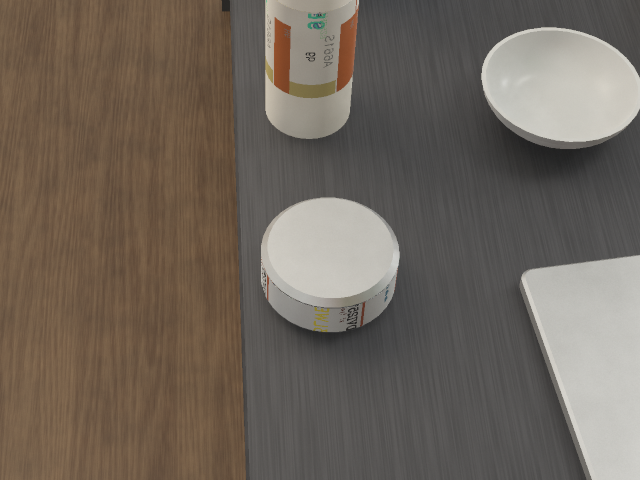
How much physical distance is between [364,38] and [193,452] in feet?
2.626

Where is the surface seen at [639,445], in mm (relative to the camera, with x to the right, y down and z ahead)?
(181, 117, 686)

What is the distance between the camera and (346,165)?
0.823 meters

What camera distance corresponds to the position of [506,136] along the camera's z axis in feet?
2.775

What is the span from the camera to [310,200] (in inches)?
29.83

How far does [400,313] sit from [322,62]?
171mm

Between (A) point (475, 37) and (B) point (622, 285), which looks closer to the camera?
(B) point (622, 285)

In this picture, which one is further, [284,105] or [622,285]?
[284,105]

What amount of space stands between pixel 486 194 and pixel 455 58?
5.17 inches

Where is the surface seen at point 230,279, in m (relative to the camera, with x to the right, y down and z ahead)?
(-0.128, 0.056, 1.723)

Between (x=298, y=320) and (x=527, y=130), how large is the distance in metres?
0.209

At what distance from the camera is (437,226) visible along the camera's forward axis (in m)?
0.794

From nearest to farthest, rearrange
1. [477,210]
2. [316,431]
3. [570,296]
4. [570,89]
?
[316,431] < [570,296] < [477,210] < [570,89]

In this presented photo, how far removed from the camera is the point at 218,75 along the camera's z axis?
6.477 feet

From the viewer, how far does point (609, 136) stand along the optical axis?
0.809 metres

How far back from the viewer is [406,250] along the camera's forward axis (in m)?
0.780

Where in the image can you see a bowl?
(560, 87)

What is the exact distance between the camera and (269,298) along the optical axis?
742 millimetres
